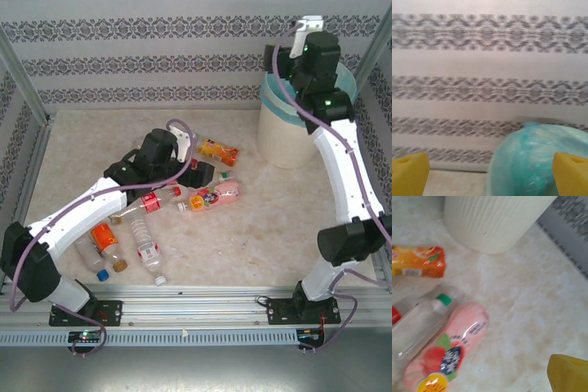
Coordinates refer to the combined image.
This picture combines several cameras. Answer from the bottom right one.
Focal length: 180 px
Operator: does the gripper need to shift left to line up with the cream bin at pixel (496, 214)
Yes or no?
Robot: No
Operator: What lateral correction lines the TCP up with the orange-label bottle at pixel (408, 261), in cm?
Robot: 10.7 cm left
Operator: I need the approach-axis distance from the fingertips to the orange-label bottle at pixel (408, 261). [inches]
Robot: 9.7 in
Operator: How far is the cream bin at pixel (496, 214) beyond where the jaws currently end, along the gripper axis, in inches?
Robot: 12.2 in
